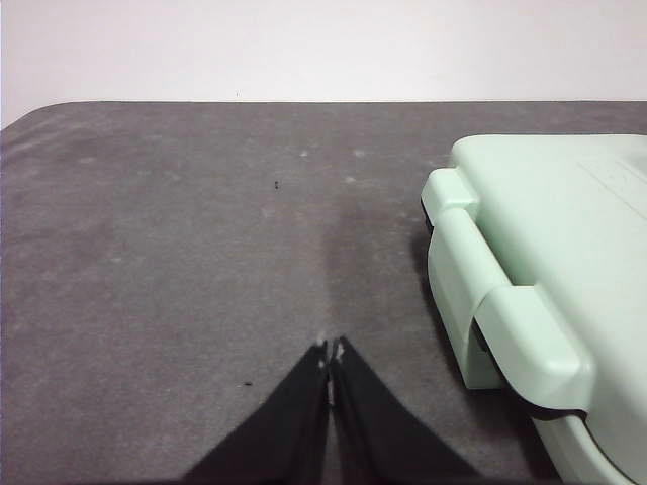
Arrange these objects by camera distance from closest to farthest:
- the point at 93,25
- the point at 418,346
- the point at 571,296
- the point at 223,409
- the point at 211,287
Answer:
the point at 571,296, the point at 223,409, the point at 418,346, the point at 211,287, the point at 93,25

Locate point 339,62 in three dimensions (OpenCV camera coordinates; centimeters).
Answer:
(1.2, -25.9, 65.7)

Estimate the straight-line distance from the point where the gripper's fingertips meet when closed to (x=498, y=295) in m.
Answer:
0.109

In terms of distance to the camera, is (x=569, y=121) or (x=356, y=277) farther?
(x=569, y=121)

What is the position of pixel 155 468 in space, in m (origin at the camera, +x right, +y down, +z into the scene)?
(-0.081, 0.104, 0.213)

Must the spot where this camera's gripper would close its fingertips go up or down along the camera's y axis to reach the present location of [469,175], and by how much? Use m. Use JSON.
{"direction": "up", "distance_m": 0.073}

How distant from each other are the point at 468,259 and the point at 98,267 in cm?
26.2

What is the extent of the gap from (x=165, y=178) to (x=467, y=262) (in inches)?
13.21

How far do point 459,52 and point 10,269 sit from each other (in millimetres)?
605

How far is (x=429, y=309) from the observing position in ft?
1.006

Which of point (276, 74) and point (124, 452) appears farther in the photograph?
point (276, 74)

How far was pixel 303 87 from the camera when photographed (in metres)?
0.672

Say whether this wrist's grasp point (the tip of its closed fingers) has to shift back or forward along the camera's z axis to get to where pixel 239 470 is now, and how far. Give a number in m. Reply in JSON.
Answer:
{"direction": "back", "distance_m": 0.055}

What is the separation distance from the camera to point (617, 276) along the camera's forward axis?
19.5 cm

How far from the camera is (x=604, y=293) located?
187 millimetres

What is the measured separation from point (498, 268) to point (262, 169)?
316mm

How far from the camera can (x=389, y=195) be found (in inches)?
17.37

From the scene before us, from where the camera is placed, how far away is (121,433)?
0.744 feet

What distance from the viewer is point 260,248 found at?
1.189 ft

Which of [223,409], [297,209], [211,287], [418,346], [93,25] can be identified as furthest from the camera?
[93,25]

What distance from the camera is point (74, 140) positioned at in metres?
0.539

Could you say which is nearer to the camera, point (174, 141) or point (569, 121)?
point (174, 141)

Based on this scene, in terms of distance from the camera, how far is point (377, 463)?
0.226ft

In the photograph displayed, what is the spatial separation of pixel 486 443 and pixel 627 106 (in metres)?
0.666

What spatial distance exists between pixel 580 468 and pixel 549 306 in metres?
0.061

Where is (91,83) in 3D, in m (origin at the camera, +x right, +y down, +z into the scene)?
(-0.336, -0.225, 0.648)

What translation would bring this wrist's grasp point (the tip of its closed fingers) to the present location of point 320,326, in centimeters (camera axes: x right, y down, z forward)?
(-0.7, 2.4, 16.8)
